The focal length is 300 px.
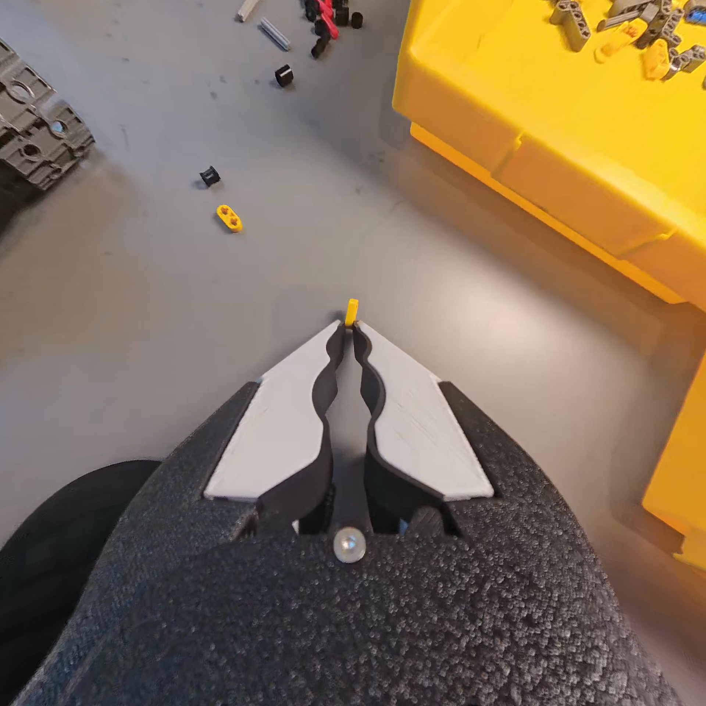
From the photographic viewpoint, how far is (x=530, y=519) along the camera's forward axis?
5.9 cm

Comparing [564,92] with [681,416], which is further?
[564,92]

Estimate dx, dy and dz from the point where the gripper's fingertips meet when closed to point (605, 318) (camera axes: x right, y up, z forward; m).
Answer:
(0.147, 0.005, 0.019)

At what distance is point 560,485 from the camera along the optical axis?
0.154 metres

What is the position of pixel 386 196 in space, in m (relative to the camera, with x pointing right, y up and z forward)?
(0.020, 0.092, 0.174)

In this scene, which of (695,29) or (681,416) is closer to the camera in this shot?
(681,416)

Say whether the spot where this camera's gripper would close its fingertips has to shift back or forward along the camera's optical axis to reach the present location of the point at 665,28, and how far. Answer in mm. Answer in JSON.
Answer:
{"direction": "forward", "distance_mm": 42}

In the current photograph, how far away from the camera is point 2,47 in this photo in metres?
0.118

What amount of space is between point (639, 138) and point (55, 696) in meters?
0.325

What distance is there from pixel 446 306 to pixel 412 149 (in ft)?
0.329

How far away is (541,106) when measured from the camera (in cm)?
18.7

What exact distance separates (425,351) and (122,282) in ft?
0.531

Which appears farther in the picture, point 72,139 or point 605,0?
point 605,0

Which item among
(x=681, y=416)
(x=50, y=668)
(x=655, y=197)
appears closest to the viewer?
(x=50, y=668)

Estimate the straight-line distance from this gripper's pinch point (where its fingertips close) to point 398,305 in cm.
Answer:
3.0

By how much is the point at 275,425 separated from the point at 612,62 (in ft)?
1.019

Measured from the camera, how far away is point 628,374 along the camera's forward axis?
0.549ft

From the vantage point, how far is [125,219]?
15.8cm

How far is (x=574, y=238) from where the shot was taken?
17.5 cm

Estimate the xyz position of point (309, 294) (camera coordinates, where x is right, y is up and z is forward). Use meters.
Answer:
(-0.024, 0.032, 0.160)

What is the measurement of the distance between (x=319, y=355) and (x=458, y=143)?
131 millimetres

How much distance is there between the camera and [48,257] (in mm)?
151

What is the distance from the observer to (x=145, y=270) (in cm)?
15.5

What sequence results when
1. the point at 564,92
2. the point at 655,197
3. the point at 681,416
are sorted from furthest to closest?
the point at 564,92 > the point at 681,416 > the point at 655,197

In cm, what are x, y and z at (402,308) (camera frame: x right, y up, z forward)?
(2.7, 2.5, 16.3)

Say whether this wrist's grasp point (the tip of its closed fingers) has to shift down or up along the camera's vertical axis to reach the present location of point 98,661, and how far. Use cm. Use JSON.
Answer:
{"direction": "down", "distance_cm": 5.5}
